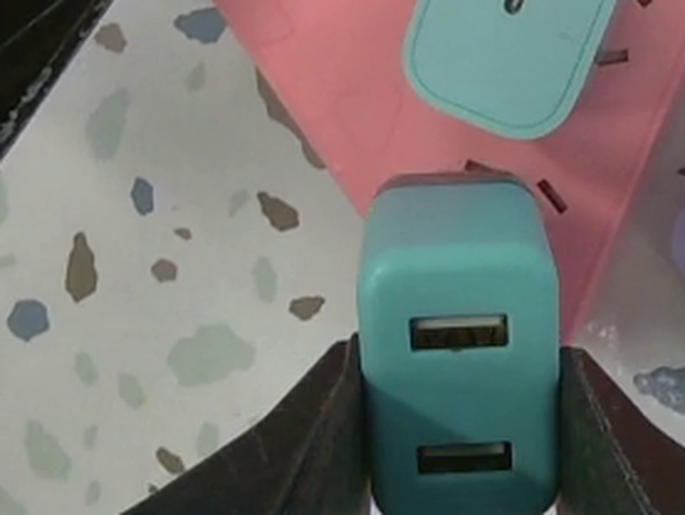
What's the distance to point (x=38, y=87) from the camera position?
14.9 cm.
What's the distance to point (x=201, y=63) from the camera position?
25.5 cm.
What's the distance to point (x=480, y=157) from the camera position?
18.7 cm.
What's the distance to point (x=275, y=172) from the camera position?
24.9 cm.
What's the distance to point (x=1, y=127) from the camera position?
15.0 cm.
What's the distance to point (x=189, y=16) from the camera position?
25.5 cm.
